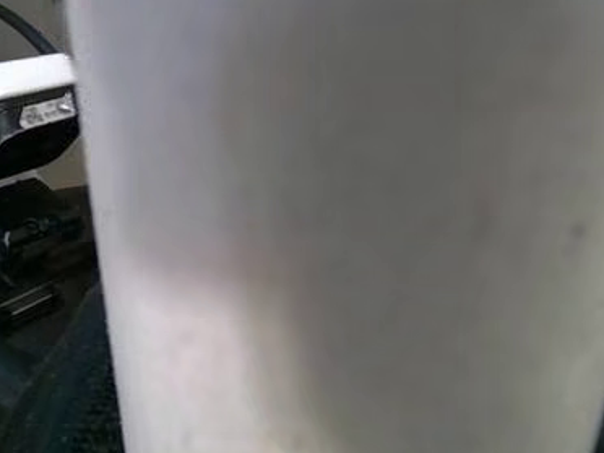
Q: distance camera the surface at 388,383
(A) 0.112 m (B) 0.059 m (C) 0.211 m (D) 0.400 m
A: (B) 0.059 m
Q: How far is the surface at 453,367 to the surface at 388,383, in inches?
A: 0.2 in
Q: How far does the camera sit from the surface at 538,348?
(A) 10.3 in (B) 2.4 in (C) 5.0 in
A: (B) 2.4 in
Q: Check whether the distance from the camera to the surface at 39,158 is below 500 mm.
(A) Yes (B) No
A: (A) Yes
